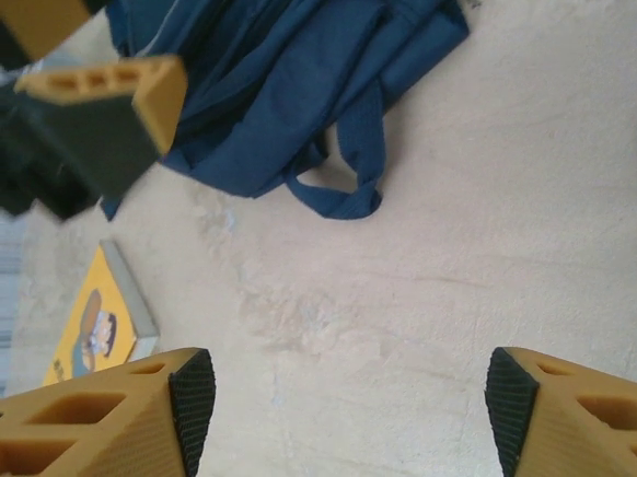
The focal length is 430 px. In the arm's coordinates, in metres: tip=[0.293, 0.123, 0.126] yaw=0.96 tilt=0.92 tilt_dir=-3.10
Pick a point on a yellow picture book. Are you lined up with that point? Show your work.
Yellow picture book: pixel (111, 329)
Where the gripper would land, going straight down: (522, 339)
Gap right in the image ~ -0.359 m
Gap up in the image ~ -0.008 m, after correcting for the viewing angle (in raw pixels, the point is above the landing spot)
Image right, in the arm's axes = (cos(yaw), sin(yaw)) = (cos(0.96), sin(0.96)) = (0.574, 0.819)
Image up, in the arm's axes = (-sin(yaw), cos(yaw)) = (-0.819, 0.574)
Move = gap right * image right + gap up * image up = -0.359 * (0.574, 0.819) + (-0.008) * (-0.819, 0.574) = (-0.200, -0.299) m
New position = tip + move = (0.293, 0.123) + (-0.200, -0.299) = (0.093, -0.176) m
Length of the move = sqrt((-0.200)**2 + (-0.299)**2) = 0.360 m
Lined up (within 0.02 m)? 0.360 >= 0.02, so no
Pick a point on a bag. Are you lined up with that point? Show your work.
Bag: pixel (296, 44)
Where the gripper would land, going straight down: (522, 339)
Gap right in the image ~ -0.081 m
Gap up in the image ~ 0.141 m
Image right, in the arm's axes = (cos(yaw), sin(yaw)) = (cos(0.96), sin(0.96)) = (0.574, 0.819)
Image up, in the arm's axes = (-sin(yaw), cos(yaw)) = (-0.819, 0.574)
Move = gap right * image right + gap up * image up = -0.081 * (0.574, 0.819) + 0.141 * (-0.819, 0.574) = (-0.162, 0.015) m
New position = tip + move = (0.293, 0.123) + (-0.162, 0.015) = (0.131, 0.138) m
Length of the move = sqrt((-0.162)**2 + 0.015**2) = 0.163 m
Lined up (within 0.02 m)? 0.163 >= 0.02, so no
